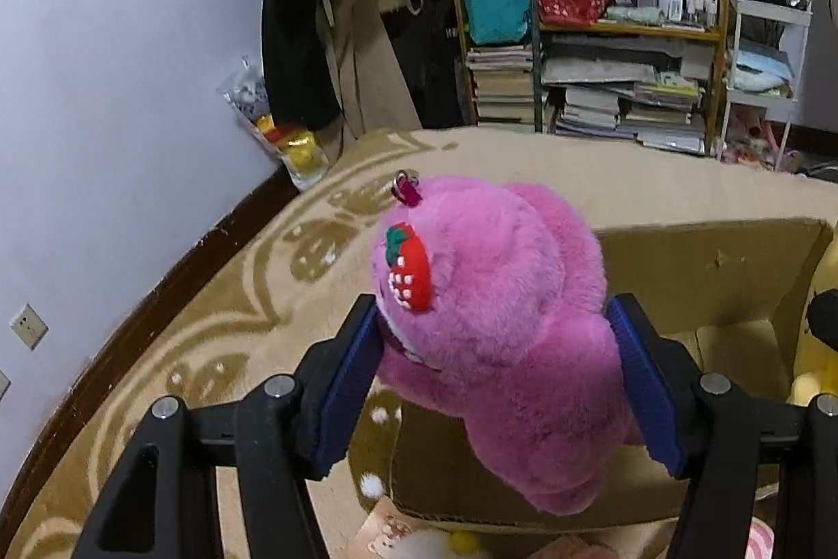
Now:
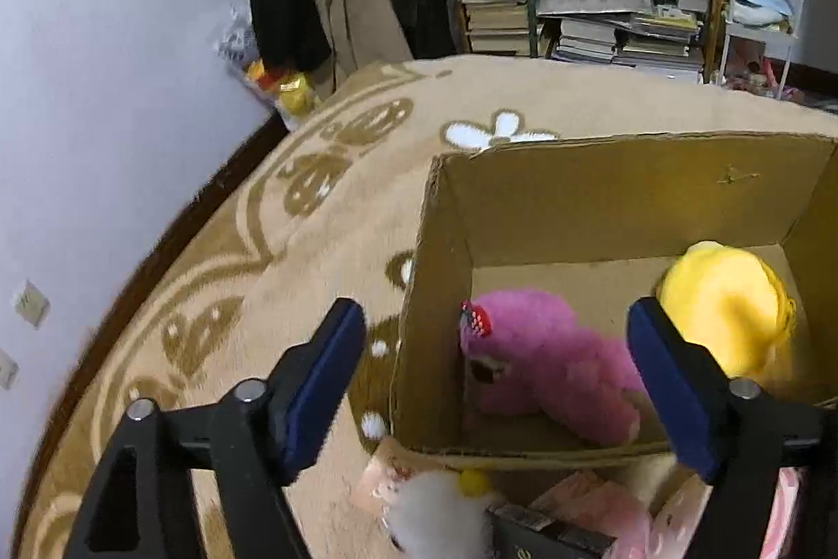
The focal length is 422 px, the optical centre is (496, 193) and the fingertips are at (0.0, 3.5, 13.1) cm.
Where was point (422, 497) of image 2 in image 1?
[416, 553]
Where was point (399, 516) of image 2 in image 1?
out of view
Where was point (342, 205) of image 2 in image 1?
[347, 276]
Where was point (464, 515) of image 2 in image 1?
out of view
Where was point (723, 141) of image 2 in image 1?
[712, 230]
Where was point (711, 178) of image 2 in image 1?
[700, 263]
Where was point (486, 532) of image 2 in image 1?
out of view
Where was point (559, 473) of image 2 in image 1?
[546, 538]
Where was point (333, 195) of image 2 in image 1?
[339, 264]
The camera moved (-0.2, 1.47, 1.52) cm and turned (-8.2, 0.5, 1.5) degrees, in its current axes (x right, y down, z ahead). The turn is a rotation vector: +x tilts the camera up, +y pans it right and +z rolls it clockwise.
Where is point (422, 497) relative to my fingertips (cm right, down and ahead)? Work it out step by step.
In image 1: (416, 553)
Lens distortion: too large to triangulate
Depth ≈ 15.7 cm
Right of the camera ≈ -3.4 cm
Down from the camera ≈ 14.3 cm
Offset = (right, down, depth) - fingertips = (-3.4, 14.3, 15.7) - (0.0, 3.5, 13.1) = (-3.4, 10.8, 2.6) cm
Would closing now pinch that exact spot? no
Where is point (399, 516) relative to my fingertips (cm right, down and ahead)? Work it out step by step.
In image 1: out of view, so can't triangulate
Depth ≈ 14.9 cm
Right of the camera ≈ -4.5 cm
Down from the camera ≈ 15.0 cm
Offset = (right, down, depth) - fingertips = (-4.5, 15.0, 14.9) - (0.0, 3.5, 13.1) = (-4.5, 11.5, 1.8) cm
Would closing now pinch that exact spot? no
